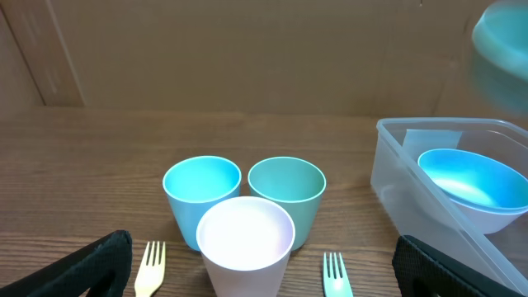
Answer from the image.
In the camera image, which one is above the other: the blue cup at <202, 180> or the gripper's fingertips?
In the camera image, the blue cup at <202, 180> is above the gripper's fingertips.
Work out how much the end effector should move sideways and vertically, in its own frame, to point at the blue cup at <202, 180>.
It's 7.0 centimetres left and 9.2 centimetres down.
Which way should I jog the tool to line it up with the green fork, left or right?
Looks like right.
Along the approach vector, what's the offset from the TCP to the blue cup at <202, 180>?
18.5 centimetres from the fingertips.
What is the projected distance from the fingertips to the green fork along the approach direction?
Approx. 10.3 centimetres.
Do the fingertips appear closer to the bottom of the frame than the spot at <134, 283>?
No.
